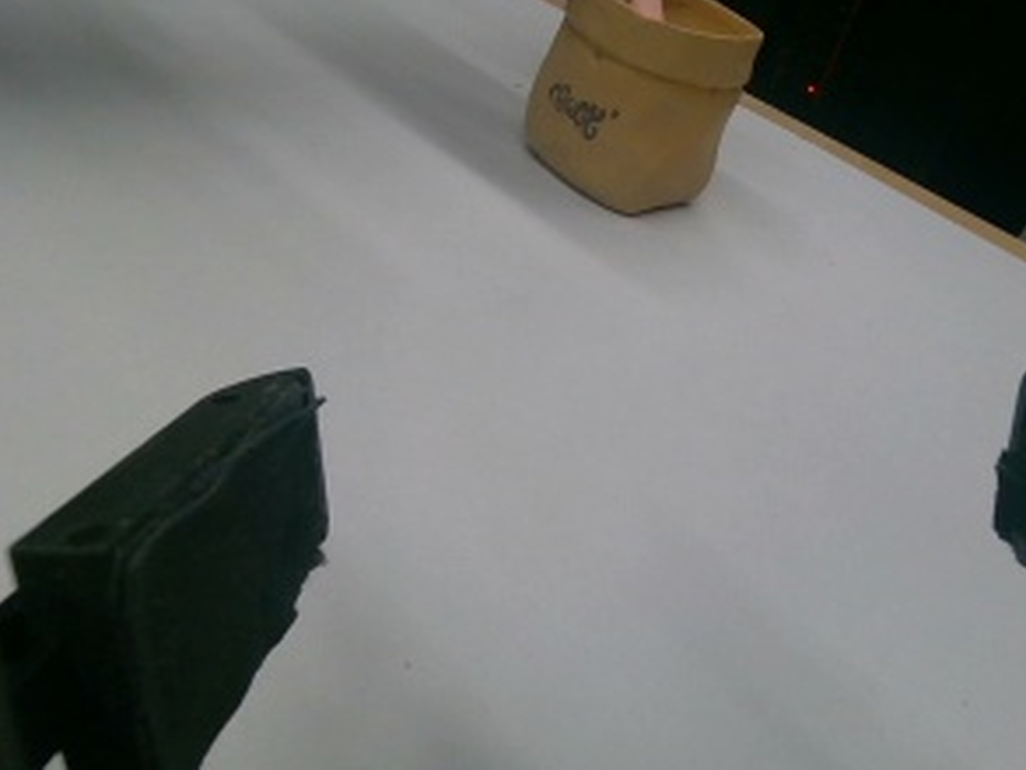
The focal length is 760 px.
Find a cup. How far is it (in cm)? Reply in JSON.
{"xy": [639, 96], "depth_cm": 28.5}
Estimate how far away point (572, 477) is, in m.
0.189
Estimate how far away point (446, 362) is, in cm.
21.2
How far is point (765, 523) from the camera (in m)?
0.195
